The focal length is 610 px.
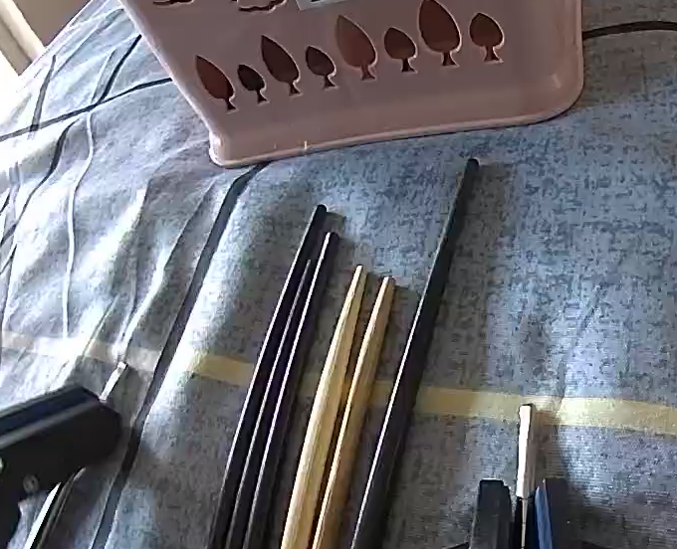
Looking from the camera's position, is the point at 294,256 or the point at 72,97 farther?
the point at 72,97

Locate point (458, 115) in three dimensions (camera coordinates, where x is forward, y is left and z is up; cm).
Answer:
(19.7, -3.8, 5.3)

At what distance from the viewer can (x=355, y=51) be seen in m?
0.19

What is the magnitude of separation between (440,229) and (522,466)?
0.07m

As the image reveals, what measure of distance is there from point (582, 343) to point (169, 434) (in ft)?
0.38

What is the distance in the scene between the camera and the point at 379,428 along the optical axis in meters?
0.14

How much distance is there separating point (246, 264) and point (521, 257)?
8.8cm

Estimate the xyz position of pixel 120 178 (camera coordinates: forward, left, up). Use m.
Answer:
(0.267, 0.102, 0.045)

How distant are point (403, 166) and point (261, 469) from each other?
10.2 centimetres

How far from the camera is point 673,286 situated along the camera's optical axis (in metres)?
0.13

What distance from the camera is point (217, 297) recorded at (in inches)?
7.60

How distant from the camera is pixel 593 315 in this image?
13.5 centimetres

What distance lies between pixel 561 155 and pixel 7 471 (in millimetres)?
181

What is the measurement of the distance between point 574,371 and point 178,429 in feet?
0.36

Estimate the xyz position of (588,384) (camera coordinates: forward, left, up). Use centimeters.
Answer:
(12.6, -5.5, -2.4)

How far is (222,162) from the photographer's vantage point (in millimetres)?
243

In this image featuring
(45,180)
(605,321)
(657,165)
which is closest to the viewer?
(605,321)

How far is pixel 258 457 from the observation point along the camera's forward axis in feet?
0.50

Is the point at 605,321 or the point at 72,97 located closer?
the point at 605,321

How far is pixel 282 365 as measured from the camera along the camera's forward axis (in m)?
0.17

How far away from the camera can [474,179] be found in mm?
179

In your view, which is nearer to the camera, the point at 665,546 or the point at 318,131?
the point at 665,546

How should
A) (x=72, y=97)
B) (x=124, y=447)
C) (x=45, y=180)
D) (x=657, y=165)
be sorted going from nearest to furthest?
(x=657, y=165)
(x=124, y=447)
(x=45, y=180)
(x=72, y=97)
